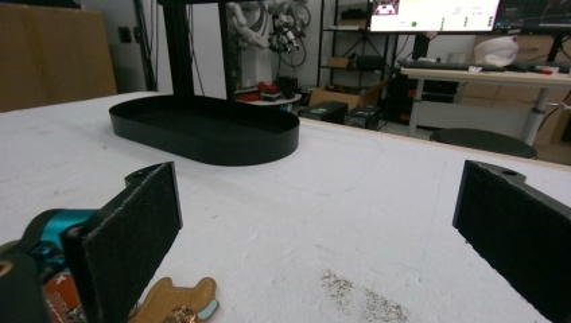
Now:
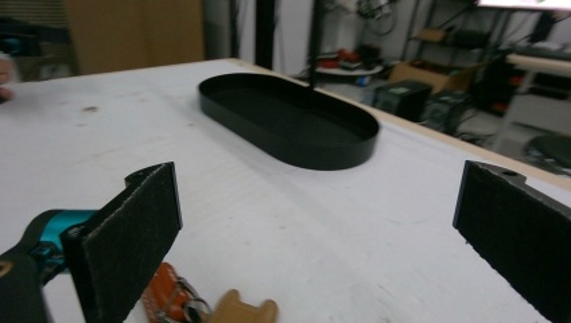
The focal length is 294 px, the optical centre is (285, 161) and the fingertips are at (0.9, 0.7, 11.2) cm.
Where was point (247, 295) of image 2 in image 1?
[181, 279]
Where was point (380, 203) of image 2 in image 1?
[310, 183]
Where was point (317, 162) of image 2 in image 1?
[244, 158]
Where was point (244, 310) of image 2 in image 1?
[178, 293]
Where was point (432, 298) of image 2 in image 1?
[367, 245]
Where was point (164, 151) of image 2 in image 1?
[74, 173]
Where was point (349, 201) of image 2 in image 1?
[280, 185]
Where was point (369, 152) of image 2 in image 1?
[294, 145]
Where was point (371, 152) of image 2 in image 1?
[296, 145]
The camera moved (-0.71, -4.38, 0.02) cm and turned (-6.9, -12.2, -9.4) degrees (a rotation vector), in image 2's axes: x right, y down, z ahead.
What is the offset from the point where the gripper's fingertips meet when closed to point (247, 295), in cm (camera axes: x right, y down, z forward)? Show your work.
Match in image 1: (181, 279)
Lens distortion: small
Corrected for the turn = (181, 279) rotated by (6.9, 12.2, 9.4) degrees = (236, 223)
Parallax in y = 223 - 295 = -72 px
Pixels from centre = 223 - 161 = 62 px
Depth = (focal length · move down - pixels from centre · move ahead) / parallax = (294 · (-4.38) - 62 · 0.02) / (-72) = (-1287.72 - 1.24) / (-72) = -1288.96 / (-72) = 17.9 cm
Right of the camera = (x - centre x) · depth / focal length = (247 - 285) · 17.9 / 294 = -2.3 cm
Down from the camera = (y - centre y) · depth / focal length = (295 - 161) · 17.9 / 294 = 8.2 cm
Offset = (right, down, depth) - fingertips = (-2.3, 8.2, 17.9) - (0.9, 0.7, 11.2) = (-3.2, 7.5, 6.7) cm
Between the fingers? no
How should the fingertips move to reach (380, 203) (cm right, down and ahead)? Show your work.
Match in image 1: (310, 183)
Lens distortion: small
Corrected for the turn = (310, 183) rotated by (6.9, 12.2, 9.4) degrees = (374, 157)
Parallax in y = 157 - 203 = -46 px
Pixels from centre = 157 - 161 = -4 px
Depth = (focal length · move down - pixels from centre · move ahead) / parallax = (294 · (-4.38) - (-4) · 0.02) / (-46) = (-1287.72 - (-0.08)) / (-46) = -1287.64 / (-46) = 28.0 cm
Right of the camera = (x - centre x) · depth / focal length = (380 - 285) · 28.0 / 294 = 9.0 cm
Down from the camera = (y - centre y) · depth / focal length = (203 - 161) · 28.0 / 294 = 4.0 cm
Offset = (right, down, depth) - fingertips = (9.0, 4.0, 28.0) - (0.9, 0.7, 11.2) = (8.1, 3.3, 16.8) cm
Between the fingers? no
